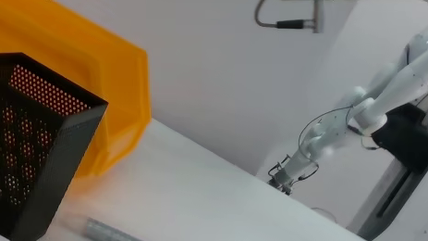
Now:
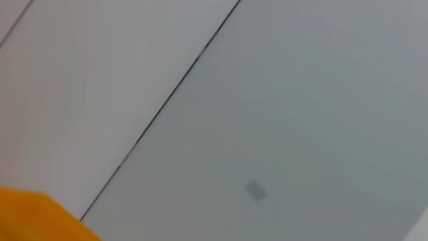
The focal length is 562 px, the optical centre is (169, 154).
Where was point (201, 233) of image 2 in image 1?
[171, 0]
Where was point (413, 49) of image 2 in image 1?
out of view
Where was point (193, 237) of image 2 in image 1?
[164, 6]
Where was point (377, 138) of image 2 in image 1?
out of view
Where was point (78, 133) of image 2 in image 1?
out of view
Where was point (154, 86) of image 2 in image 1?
out of view
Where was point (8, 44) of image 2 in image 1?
out of view
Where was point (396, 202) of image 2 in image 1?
out of view
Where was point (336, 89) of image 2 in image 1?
out of view
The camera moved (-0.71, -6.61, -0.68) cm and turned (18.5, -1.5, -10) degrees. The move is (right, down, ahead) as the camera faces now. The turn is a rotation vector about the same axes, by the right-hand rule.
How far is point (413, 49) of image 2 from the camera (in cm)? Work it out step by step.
In image 1: out of view, so can't triangulate
Estimated depth ≈ 79.4 cm
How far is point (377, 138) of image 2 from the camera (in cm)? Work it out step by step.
In image 1: out of view, so can't triangulate
Estimated depth ≈ 79.7 cm
